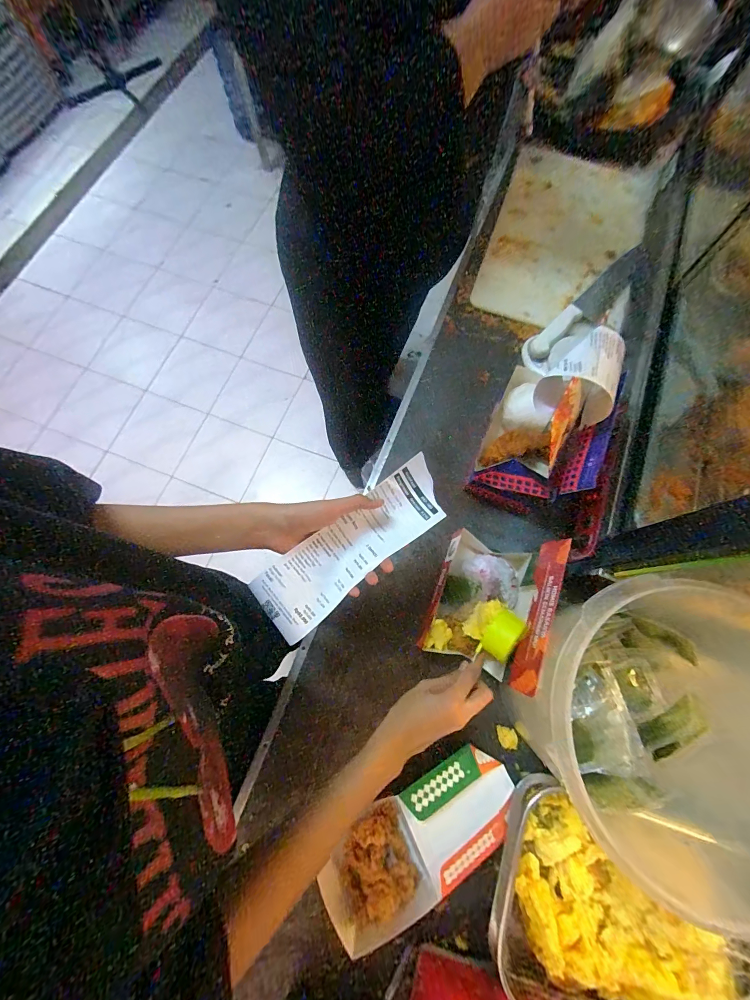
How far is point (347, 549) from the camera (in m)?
0.374
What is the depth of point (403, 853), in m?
0.408
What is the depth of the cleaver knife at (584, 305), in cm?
65.6
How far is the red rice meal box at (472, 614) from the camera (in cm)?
45.6
